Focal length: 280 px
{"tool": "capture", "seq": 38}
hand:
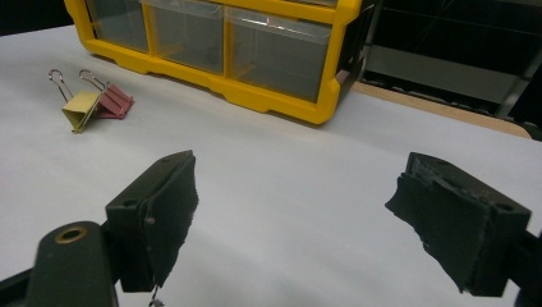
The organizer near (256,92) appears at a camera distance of 31.5cm.
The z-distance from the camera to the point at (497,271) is 6.9cm.
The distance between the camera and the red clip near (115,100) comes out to 29.5cm.
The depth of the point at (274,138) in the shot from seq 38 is 28.5cm.
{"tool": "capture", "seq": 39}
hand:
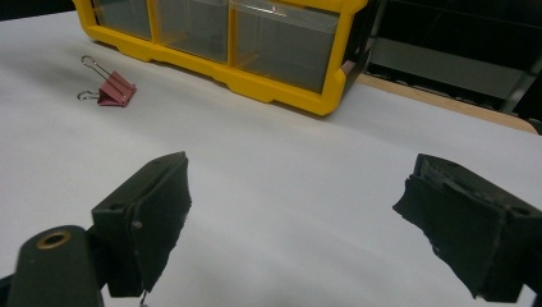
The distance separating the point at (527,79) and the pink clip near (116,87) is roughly 171.1cm.
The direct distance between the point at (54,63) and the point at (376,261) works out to 42.5cm.
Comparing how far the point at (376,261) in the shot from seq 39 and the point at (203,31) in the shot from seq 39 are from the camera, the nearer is the point at (376,261) in the shot from seq 39.
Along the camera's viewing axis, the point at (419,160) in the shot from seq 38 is 9.1cm out.
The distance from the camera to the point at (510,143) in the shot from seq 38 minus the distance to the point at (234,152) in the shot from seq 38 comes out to 5.5cm.
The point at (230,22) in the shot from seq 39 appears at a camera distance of 29.8cm.
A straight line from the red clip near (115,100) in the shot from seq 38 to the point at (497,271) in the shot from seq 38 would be 32.8cm long.
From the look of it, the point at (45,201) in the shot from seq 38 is 19.6cm from the camera.
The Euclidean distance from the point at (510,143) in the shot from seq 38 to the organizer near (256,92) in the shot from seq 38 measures 29.7cm.
